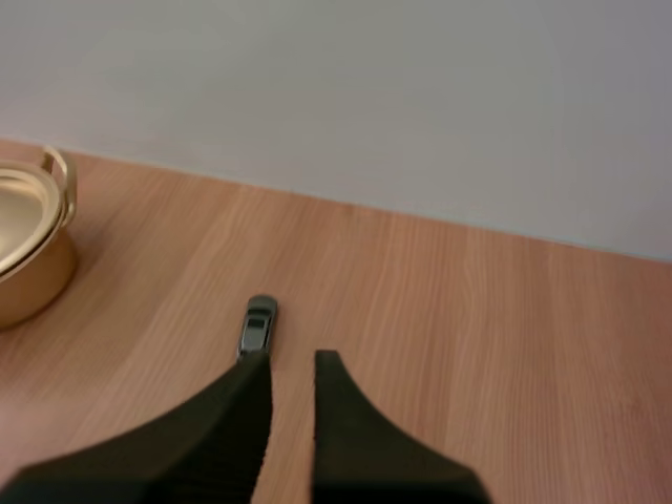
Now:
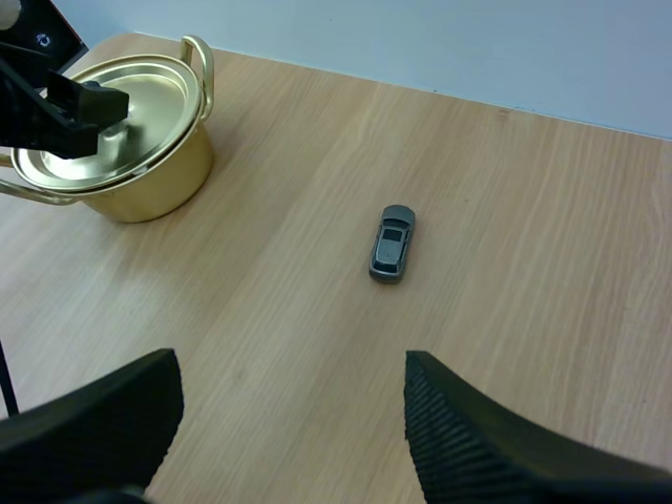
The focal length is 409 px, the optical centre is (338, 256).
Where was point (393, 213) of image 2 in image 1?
[257, 303]
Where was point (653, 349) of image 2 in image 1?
[475, 395]
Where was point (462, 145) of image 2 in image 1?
[317, 236]
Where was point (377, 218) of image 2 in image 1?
[244, 308]
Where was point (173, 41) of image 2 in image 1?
[31, 146]
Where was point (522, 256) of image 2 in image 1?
[371, 330]
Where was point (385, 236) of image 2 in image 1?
[250, 325]
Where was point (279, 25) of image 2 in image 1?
[146, 135]
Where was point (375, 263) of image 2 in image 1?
[241, 350]
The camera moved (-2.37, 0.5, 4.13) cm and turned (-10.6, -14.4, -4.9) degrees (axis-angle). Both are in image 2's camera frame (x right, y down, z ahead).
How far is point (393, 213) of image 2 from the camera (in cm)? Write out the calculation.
Match in image 1: (257, 303)
Lens distortion: small
Without the rotation = (257, 303) rotated by (10.6, 14.4, 4.9) degrees = (361, 224)
Disparity in x = 361 − 393 = -32 px
Pixels from centre = 361 − 338 = 23 px
Depth = (focal length × move right − pixels from centre × move ahead) ÷ disparity = (409 × (-2.37) − 23 × 4.13) ÷ (-32) = (-969.33 − 94.99) ÷ (-32) = -1064.32 ÷ (-32) = 33.3 cm
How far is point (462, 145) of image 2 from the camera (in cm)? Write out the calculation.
Match in image 1: (317, 236)
Lens distortion: small
Without the rotation = (317, 236) rotated by (10.6, 14.4, 4.9) degrees = (427, 160)
Disparity in x = 427 − 462 = -35 px
Pixels from centre = 427 − 338 = 89 px
Depth = (focal length × move right − pixels from centre × move ahead) ÷ disparity = (409 × (-2.37) − 89 × 4.13) ÷ (-35) = (-969.33 − 367.57) ÷ (-35) = -1336.9 ÷ (-35) = 38.2 cm
